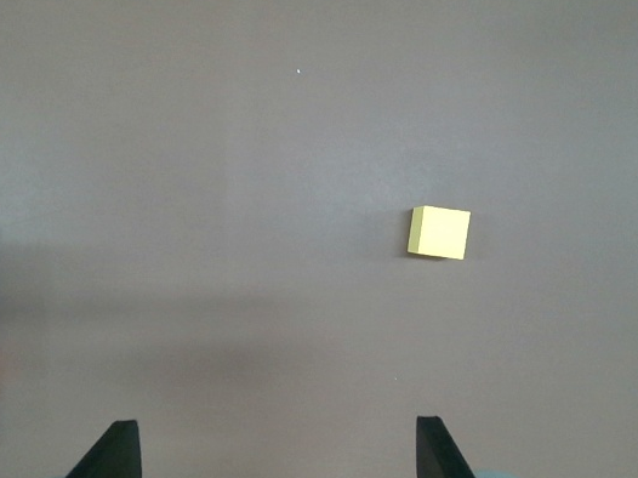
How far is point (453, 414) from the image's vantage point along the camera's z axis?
671 millimetres

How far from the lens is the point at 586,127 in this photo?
66.2cm

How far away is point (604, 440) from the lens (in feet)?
2.230

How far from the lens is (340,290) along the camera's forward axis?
2.161ft

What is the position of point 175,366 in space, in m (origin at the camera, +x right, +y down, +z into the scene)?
(-0.204, 0.182, 0.655)

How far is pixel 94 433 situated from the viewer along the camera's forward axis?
25.75 inches

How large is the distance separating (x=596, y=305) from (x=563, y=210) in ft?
0.475

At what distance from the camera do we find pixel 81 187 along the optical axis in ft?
2.102

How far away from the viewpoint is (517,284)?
667 mm

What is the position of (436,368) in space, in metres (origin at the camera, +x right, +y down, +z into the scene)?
(0.167, 0.185, 0.668)

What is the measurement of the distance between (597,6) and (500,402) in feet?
1.860

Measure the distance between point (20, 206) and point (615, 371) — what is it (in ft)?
2.879

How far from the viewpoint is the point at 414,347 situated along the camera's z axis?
2.183 feet

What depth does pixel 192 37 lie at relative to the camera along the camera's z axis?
638mm

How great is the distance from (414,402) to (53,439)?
0.521 m

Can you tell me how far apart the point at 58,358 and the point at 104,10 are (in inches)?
19.06

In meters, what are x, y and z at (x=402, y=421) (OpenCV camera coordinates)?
(0.120, 0.264, 0.669)

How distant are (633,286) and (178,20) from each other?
0.736 meters
